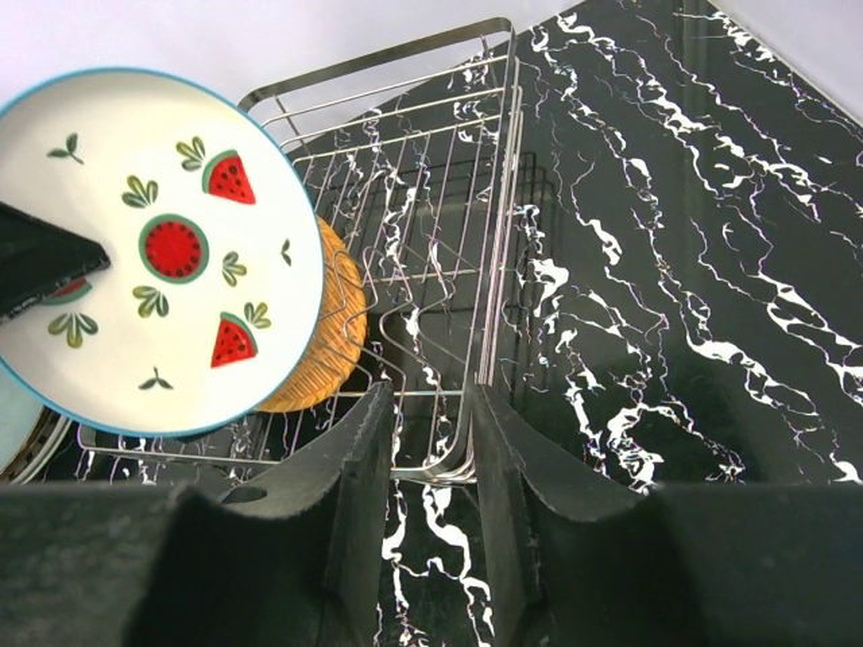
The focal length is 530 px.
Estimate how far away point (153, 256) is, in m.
0.30
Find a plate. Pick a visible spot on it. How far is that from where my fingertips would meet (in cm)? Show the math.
Where the fingertips would meet: at (430, 398), depth ≈ 14.9 cm
Plate: at (169, 343), depth ≈ 30.6 cm
Ahead = object depth - fingertip depth = 30.6 - 14.9 = 15.7 cm
Right of the fingertips ≈ -15.4 cm
Down from the fingertips ≈ -1.1 cm
Total distance = sqrt(ahead^2 + right^2 + down^2) = sqrt(15.7^2 + (-15.4)^2 + (-1.1)^2) = 22.0 cm
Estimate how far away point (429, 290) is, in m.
0.48
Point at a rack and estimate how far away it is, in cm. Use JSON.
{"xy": [414, 181], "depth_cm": 56.7}
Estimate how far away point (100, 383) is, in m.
0.27
